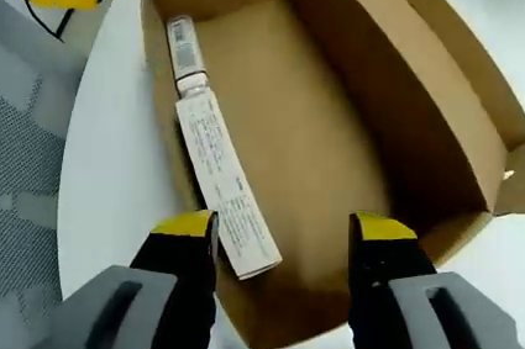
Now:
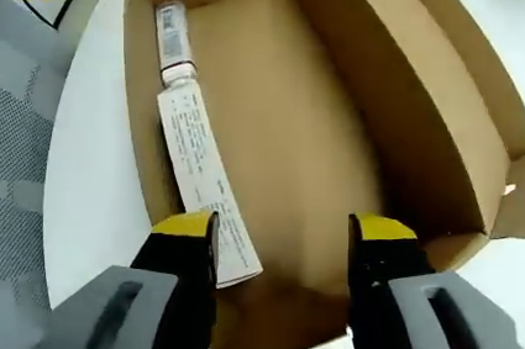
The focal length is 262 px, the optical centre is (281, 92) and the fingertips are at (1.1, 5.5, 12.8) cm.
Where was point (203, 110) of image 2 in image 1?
[219, 115]
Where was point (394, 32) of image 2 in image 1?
[392, 37]
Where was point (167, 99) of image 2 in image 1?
[184, 106]
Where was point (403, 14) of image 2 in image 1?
[398, 20]
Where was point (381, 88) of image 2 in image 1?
[382, 89]
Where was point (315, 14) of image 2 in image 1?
[317, 24]
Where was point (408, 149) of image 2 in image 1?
[410, 142]
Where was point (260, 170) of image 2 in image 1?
[272, 169]
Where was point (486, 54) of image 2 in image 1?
[477, 53]
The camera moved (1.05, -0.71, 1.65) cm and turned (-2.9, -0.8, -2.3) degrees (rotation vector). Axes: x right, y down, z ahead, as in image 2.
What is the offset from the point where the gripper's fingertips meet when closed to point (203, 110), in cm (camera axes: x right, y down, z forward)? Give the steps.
Match in image 1: (219, 115)
Lens distortion: too large to triangulate
Estimated depth ≈ 14.7 cm
Right of the camera ≈ -4.5 cm
Down from the camera ≈ 1.1 cm
Offset = (right, down, depth) - fingertips = (-4.5, 1.1, 14.7) - (1.1, 5.5, 12.8) = (-5.6, -4.4, 1.9) cm
Between the fingers? no
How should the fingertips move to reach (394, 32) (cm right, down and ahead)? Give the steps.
Match in image 1: (392, 37)
Lens distortion: too large to triangulate
Estimated depth ≈ 14.8 cm
Right of the camera ≈ 7.0 cm
Down from the camera ≈ -3.7 cm
Offset = (right, down, depth) - fingertips = (7.0, -3.7, 14.8) - (1.1, 5.5, 12.8) = (5.9, -9.2, 2.0) cm
Between the fingers? no
